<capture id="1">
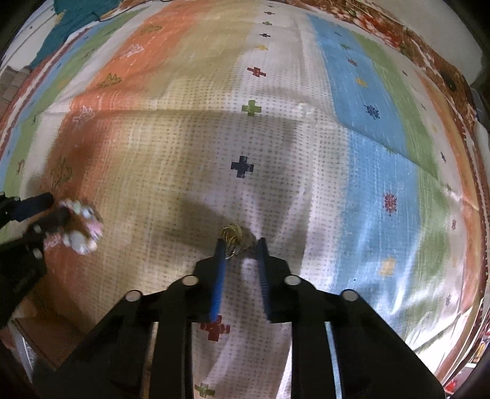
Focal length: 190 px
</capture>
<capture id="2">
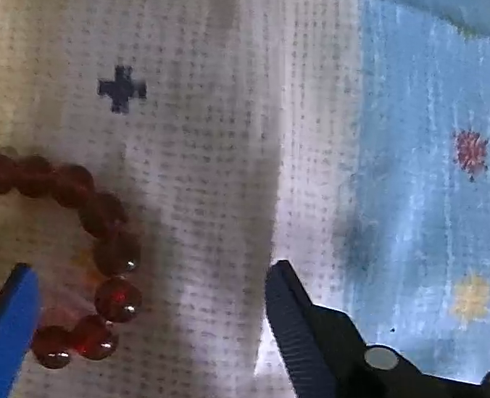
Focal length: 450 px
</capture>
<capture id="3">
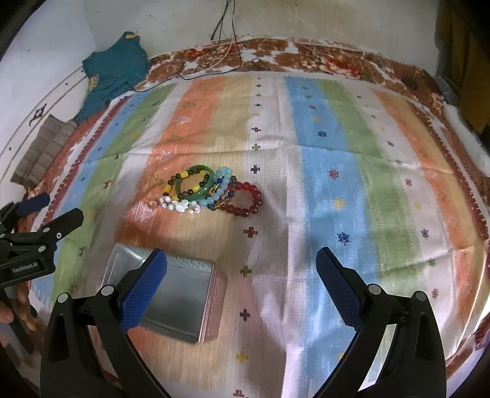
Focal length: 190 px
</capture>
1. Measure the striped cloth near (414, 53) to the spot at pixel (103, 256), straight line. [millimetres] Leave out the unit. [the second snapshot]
139
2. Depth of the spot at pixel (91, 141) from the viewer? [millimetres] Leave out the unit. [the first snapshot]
133
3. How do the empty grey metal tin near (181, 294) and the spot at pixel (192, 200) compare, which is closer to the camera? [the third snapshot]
empty grey metal tin near (181, 294)
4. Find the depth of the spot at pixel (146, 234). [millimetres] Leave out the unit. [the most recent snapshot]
275
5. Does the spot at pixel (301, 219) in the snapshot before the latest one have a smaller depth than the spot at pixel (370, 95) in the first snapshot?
yes
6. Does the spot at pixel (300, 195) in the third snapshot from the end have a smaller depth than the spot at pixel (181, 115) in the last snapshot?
yes
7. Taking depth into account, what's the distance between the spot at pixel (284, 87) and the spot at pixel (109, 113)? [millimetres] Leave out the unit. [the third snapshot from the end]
179
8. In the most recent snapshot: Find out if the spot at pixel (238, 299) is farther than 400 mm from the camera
no
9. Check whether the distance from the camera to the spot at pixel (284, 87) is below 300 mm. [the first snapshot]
yes
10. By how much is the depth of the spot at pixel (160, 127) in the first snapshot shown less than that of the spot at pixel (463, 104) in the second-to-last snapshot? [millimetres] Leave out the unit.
33
